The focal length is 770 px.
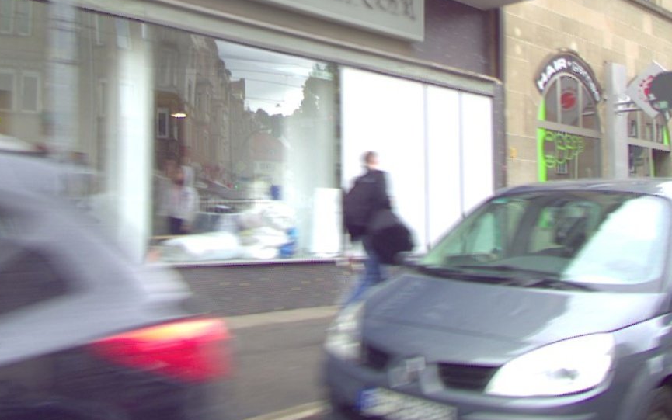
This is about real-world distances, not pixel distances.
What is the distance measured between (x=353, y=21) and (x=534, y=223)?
484 cm

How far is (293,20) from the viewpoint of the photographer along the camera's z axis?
9.36 m

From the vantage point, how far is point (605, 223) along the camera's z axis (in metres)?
7.16

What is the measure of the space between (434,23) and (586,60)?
455 cm

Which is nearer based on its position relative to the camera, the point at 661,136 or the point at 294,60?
the point at 294,60

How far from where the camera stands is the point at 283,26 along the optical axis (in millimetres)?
8849

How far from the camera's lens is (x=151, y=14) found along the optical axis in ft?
24.5

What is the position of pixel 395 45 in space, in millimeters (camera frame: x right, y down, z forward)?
(788, -2208, 10929)

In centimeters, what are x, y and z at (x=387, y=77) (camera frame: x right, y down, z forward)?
(65, -170, 1040)

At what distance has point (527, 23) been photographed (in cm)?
1331

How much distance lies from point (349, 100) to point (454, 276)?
560 centimetres

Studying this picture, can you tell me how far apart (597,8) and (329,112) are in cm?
772

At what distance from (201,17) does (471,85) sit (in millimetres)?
5132

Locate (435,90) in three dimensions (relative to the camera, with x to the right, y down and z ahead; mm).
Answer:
(1366, -1640, 11238)

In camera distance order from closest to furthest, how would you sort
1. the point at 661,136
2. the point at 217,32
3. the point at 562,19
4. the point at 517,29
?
the point at 217,32, the point at 517,29, the point at 562,19, the point at 661,136

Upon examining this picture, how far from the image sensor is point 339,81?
10.0 metres

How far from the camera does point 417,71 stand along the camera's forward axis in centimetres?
1089

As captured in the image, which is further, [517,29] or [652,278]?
[517,29]

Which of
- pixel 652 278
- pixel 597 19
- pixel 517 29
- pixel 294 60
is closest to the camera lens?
pixel 652 278

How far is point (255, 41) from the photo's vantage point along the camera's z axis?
8.58 meters

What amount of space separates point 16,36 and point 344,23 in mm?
4089

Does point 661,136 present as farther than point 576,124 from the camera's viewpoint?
Yes

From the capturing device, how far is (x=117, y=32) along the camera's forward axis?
757 centimetres
